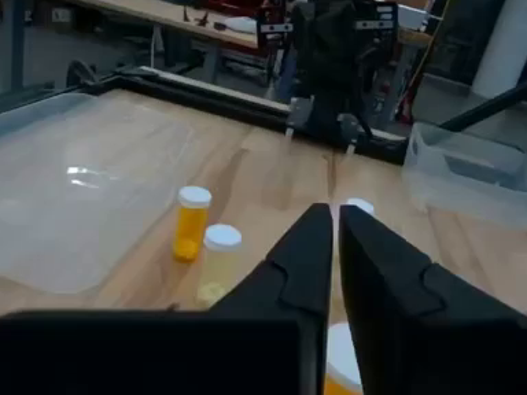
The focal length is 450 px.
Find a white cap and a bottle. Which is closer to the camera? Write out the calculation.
White cap: at (221, 235), depth: about 32.8 cm
Bottle: at (194, 196), depth: about 36.9 cm
Compare the depths: 32.8 < 36.9
Closer to the camera: white cap
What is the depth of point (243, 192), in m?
0.530
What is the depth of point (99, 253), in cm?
36.5
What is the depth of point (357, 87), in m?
0.722
